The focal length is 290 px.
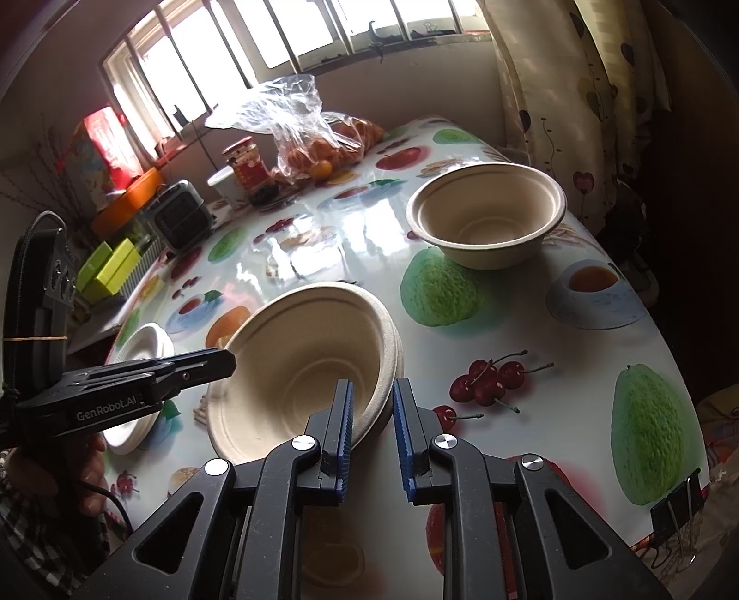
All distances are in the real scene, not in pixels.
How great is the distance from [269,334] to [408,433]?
141mm

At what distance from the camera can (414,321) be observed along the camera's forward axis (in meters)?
0.213

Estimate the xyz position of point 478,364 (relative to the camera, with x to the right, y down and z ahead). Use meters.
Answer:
(0.071, 0.033, 0.173)

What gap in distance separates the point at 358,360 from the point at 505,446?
0.348 ft

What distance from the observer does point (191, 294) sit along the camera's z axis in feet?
1.218

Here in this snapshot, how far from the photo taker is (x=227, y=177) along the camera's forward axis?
47.4 centimetres

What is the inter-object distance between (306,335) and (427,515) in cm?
14.2

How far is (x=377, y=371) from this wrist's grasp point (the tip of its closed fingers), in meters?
0.038

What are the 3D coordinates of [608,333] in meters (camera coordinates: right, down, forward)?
(0.164, 0.013, 0.142)

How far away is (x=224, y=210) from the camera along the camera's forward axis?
58.9 cm

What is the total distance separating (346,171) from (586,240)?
40.3 centimetres

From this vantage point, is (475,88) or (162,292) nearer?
(162,292)

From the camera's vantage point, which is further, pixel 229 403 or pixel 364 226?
pixel 364 226

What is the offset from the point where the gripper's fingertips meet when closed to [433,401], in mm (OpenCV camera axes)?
(40, 19, 40)

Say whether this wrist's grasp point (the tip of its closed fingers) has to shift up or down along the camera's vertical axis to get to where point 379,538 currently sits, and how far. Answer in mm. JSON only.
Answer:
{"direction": "down", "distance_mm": 90}

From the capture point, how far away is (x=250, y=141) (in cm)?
41.9

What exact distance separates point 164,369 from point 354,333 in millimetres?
118

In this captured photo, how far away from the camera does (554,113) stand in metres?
0.311

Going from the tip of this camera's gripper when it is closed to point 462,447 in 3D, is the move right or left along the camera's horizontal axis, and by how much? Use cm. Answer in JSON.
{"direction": "right", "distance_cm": 2.7}

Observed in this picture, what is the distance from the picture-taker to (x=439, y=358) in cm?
18.7

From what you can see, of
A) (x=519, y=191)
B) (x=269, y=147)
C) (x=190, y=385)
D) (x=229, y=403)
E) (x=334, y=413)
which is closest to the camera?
(x=334, y=413)

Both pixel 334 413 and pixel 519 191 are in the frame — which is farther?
pixel 519 191

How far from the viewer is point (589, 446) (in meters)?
0.111

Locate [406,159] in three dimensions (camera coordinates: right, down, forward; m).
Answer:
(0.062, -0.256, 0.419)

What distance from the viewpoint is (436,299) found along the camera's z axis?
0.219m

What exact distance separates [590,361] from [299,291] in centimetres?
20.1

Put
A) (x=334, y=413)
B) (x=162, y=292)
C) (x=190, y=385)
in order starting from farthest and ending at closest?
(x=162, y=292) → (x=190, y=385) → (x=334, y=413)
